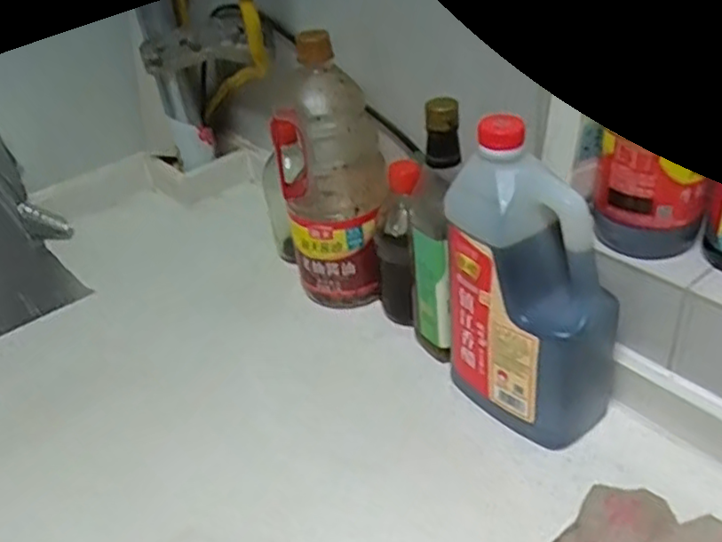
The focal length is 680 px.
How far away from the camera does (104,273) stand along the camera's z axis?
90.9 cm

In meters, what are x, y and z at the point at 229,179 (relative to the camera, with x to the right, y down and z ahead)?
(-0.218, -0.153, 1.136)

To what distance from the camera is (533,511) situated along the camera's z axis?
53.8 centimetres

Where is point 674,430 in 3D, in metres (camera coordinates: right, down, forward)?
(0.266, 0.135, 0.580)

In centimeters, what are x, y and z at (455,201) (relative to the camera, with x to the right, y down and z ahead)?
(7.4, -5.5, 53.6)

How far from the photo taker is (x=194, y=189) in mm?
1065

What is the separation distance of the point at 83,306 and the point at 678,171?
70.0 cm

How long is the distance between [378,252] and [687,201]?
0.989 ft

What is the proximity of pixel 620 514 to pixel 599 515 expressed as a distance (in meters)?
0.01

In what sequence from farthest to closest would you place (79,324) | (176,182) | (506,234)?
(176,182)
(79,324)
(506,234)

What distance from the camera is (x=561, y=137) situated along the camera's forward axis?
22.85 inches

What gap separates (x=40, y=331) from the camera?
2.790 ft

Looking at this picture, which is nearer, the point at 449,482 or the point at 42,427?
the point at 449,482

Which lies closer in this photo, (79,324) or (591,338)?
(591,338)

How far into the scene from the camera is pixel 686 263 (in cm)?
55.5

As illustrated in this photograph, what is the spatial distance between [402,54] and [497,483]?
17.00 inches

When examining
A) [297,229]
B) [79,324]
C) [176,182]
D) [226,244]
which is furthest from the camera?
[226,244]

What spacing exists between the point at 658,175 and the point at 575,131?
8.4 centimetres

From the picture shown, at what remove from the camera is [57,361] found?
2.677 ft

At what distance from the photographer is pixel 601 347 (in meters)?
0.56

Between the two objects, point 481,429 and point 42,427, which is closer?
point 481,429

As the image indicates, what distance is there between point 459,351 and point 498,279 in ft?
0.35

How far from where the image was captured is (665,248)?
576mm
